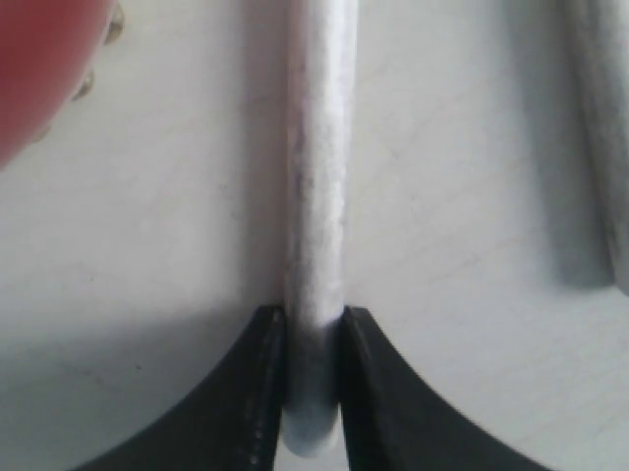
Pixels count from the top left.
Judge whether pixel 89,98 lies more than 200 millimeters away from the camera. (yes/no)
no

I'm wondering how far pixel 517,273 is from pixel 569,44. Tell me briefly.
About 53 millimeters, straight-line.

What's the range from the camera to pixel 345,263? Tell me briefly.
Depth: 111 millimeters.

